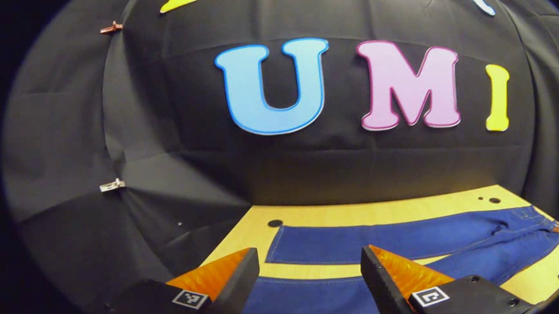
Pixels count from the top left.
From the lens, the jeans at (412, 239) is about 18.2 inches away.
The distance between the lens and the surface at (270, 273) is 17.7 inches.
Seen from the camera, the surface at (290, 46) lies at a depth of 19.5 inches.
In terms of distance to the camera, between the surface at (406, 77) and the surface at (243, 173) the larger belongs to the surface at (243, 173).
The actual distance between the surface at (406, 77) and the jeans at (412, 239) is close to 21.2 inches.
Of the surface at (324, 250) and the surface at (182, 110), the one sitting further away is the surface at (182, 110).
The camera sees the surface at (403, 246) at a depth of 17.7 inches.
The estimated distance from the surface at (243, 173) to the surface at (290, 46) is 19.0 inches.
